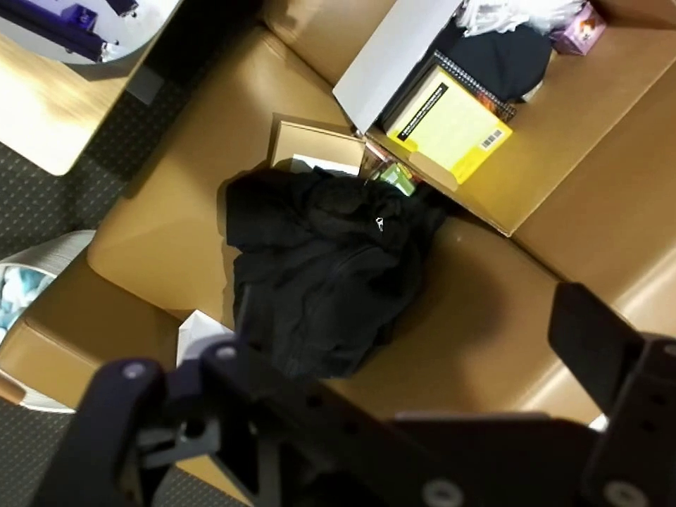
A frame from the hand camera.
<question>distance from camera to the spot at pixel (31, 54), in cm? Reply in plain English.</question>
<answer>The camera is 62.3 cm from the spot at pixel (31, 54).</answer>
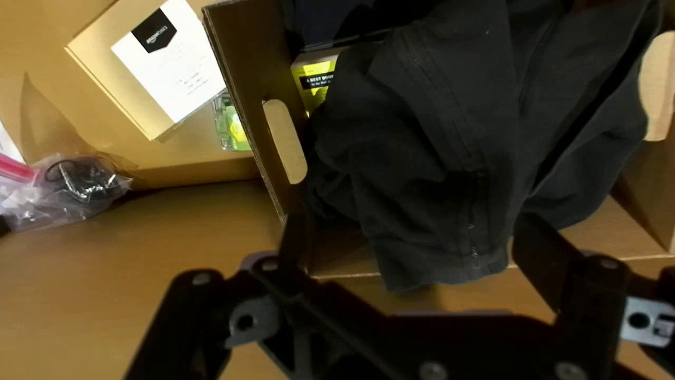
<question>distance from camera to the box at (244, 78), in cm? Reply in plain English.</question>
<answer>The camera is 37.1 cm from the box at (244, 78).</answer>
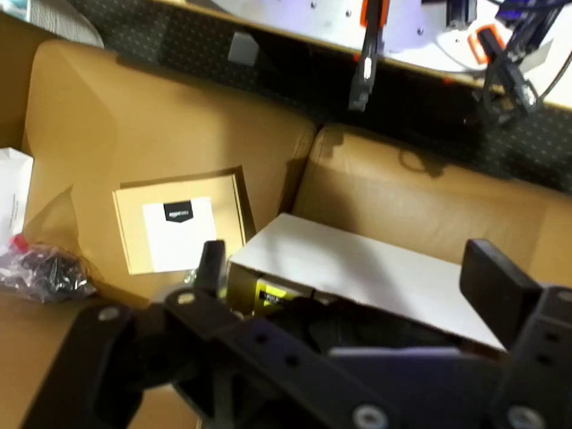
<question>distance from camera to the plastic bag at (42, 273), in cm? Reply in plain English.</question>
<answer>The camera is 84.7 cm from the plastic bag at (42, 273).</answer>
